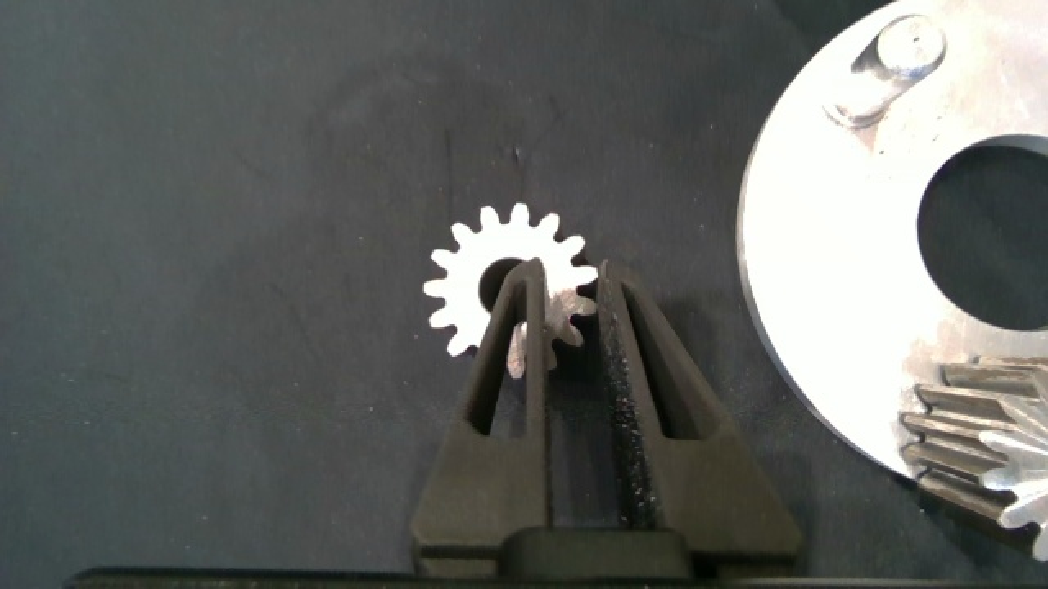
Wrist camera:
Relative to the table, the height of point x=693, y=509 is 3.1 inches.
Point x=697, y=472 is 2.9 inches above the table.
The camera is 5.9 inches above the table.
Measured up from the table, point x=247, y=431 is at 0.0 inches.
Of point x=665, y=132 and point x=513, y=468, point x=665, y=132 is lower.
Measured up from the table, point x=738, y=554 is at 3.2 inches.
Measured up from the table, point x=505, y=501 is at 3.2 inches.
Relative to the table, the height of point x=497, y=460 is 3.0 inches.
